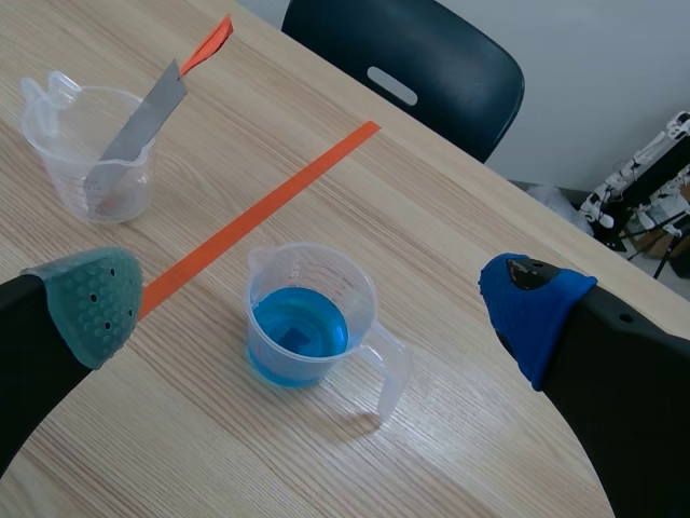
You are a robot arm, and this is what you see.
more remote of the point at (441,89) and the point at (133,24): The point at (441,89).
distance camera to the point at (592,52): 50.4 inches.
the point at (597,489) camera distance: 14.5 inches.
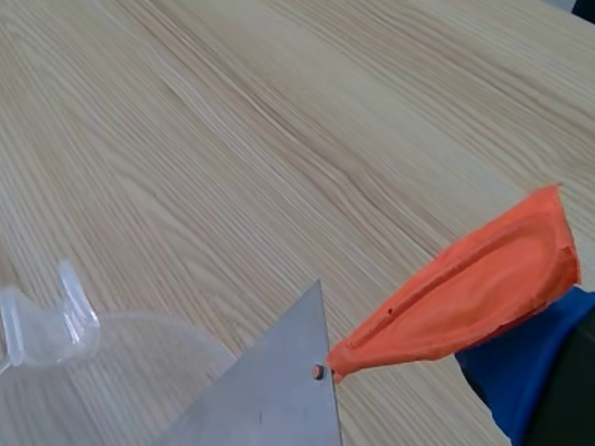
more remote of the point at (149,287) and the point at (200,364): The point at (149,287).
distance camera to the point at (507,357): 3.7 inches.
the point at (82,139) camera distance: 14.6 inches.
